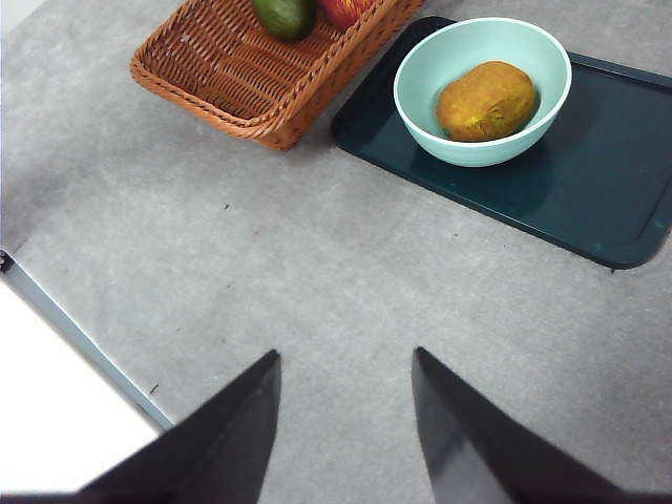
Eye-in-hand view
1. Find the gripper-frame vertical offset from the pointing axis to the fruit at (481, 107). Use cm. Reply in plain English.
The gripper's vertical error to the fruit at (481, 107), expressed in its own frame, is 4.5 cm up.
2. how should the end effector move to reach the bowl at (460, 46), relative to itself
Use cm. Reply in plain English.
The gripper-frame move from the fingertips to the bowl is 9.1 cm to the right, 8.6 cm up and 30.1 cm forward.
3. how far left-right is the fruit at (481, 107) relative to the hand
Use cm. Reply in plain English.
Measured sideways from the fingers, the position of the fruit at (481, 107) is 9.7 cm to the right.
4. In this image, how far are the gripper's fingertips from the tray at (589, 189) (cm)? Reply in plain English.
Measured at the fingertips, my distance to the tray at (589, 189) is 28.3 cm.
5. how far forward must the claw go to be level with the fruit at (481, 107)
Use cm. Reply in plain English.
Counting only the direction the gripper points, the fruit at (481, 107) is ahead of the jaw tips by 24.6 cm.
